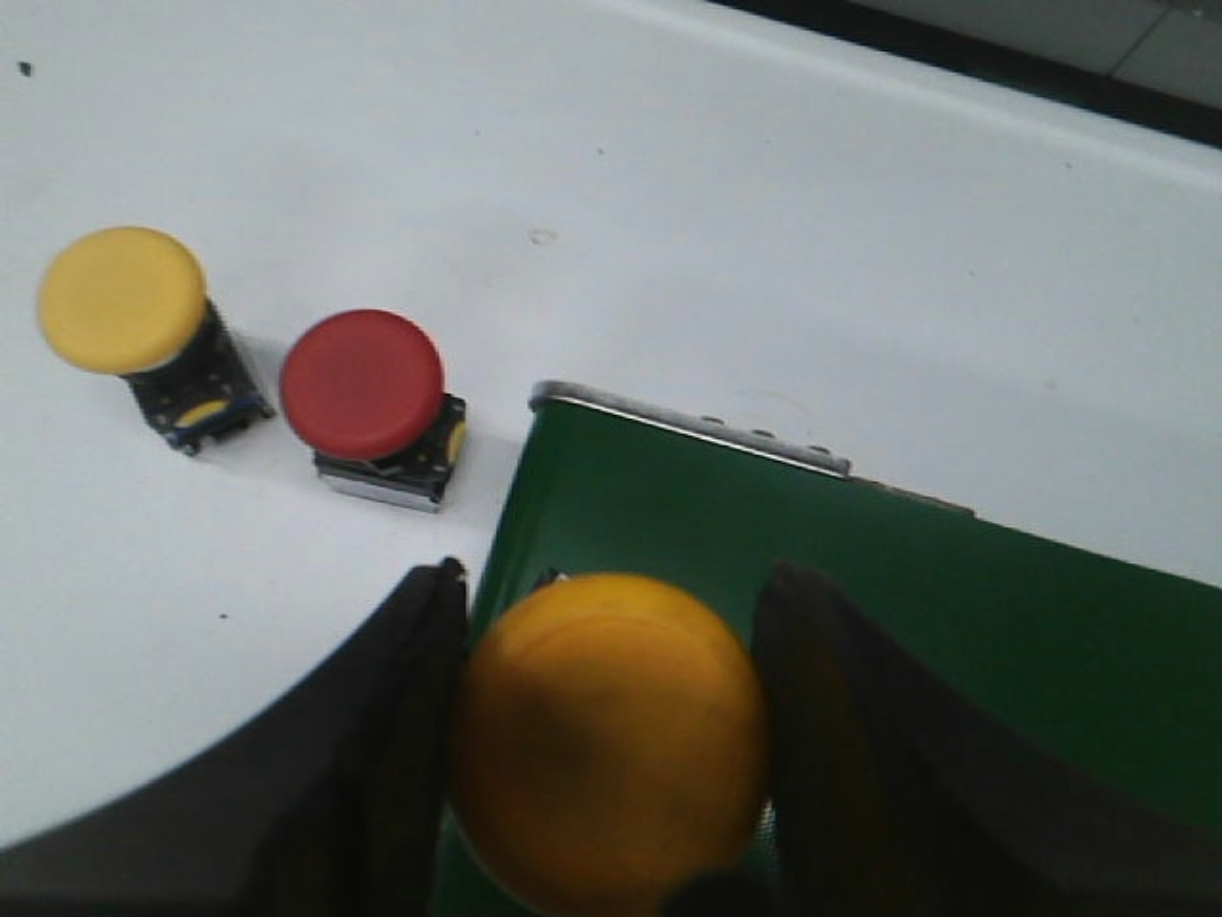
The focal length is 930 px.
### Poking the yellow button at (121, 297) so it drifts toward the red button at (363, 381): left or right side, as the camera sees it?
left

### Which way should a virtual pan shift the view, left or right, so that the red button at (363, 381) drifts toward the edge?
right

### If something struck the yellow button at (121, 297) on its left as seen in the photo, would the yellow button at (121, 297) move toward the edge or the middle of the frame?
the middle

